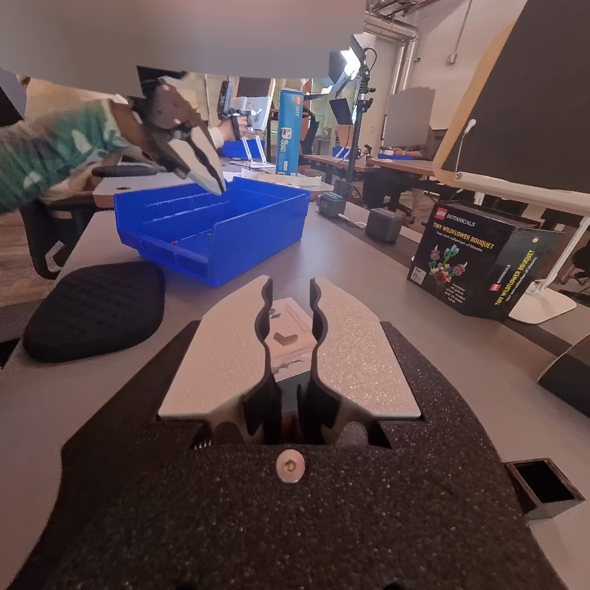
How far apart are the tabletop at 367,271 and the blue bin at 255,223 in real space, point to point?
0.218 metres.

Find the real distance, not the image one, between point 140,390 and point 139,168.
1.030 metres.

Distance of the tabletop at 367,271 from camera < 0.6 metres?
Yes.

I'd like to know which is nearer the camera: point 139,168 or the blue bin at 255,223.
The blue bin at 255,223.

